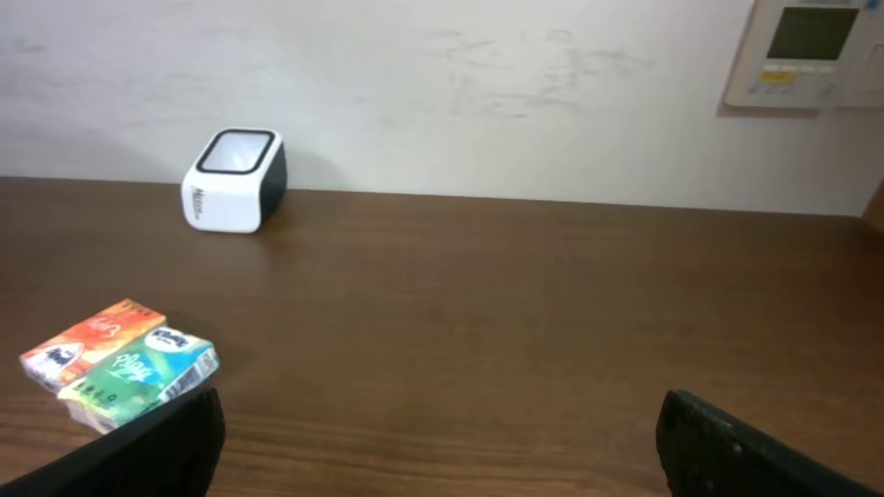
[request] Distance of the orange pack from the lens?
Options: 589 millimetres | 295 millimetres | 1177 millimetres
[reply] 295 millimetres
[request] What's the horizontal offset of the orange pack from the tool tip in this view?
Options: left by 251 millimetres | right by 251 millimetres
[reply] left by 251 millimetres
